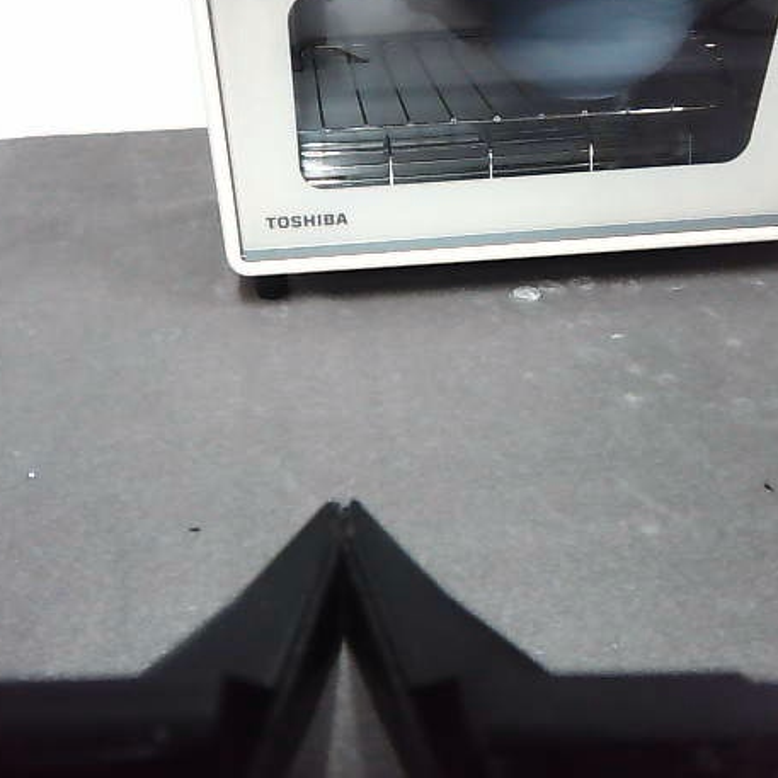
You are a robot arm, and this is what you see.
**The oven @ (516,104), left of the hand or right of it?**
right

**i need the depth for the oven @ (516,104)
(Unit: centimeters)**
36.9

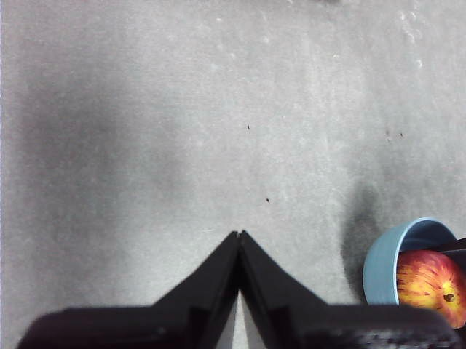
**The bowl @ (380,265), left of the hand or right of it?**
right

**i need the depth for the bowl @ (380,265)
(Unit: centimeters)**
28.4

